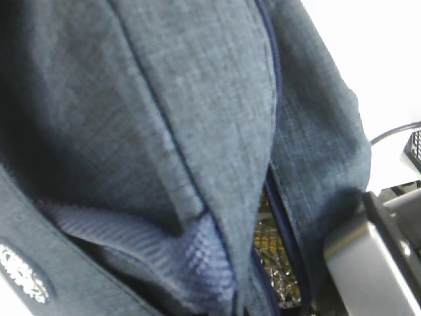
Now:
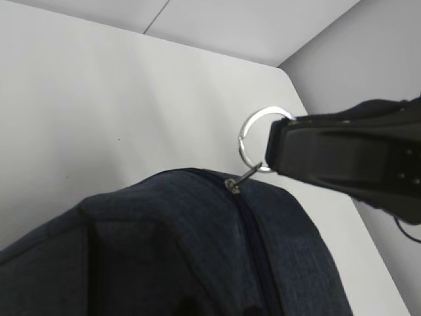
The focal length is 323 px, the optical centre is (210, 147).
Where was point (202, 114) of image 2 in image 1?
out of view
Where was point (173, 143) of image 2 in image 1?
out of view
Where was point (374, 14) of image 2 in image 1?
out of view
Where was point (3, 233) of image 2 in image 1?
out of view
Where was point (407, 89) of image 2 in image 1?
out of view
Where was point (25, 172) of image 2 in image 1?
out of view
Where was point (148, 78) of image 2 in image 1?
out of view
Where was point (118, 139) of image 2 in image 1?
out of view
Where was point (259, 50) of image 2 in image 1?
out of view
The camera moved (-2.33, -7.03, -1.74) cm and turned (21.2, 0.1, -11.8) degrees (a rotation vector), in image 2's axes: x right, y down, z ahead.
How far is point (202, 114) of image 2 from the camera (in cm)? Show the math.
Same point in image 1: out of view, so can't triangulate
Depth ≈ 52.9 cm
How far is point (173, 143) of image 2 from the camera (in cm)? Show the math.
Same point in image 1: out of view, so can't triangulate
Depth ≈ 45.4 cm
